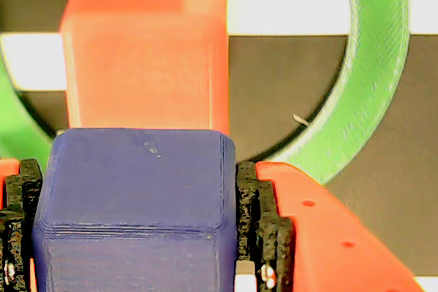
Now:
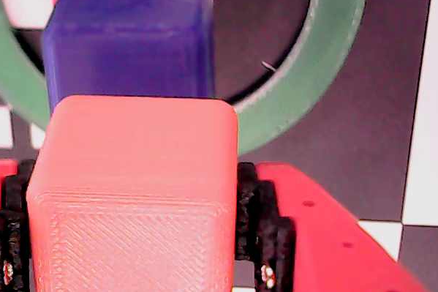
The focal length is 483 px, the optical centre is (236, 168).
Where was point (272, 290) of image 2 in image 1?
moved
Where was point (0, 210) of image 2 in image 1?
on the gripper
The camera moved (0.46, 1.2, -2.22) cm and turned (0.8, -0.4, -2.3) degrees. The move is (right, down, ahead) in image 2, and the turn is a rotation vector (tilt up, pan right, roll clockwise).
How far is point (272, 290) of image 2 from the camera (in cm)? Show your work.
In image 1: it moved, so can't triangulate
Depth ~ 10.6 cm
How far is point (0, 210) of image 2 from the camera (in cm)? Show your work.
In image 1: it moves with the camera, so can't triangulate
Depth ~ 10.7 cm
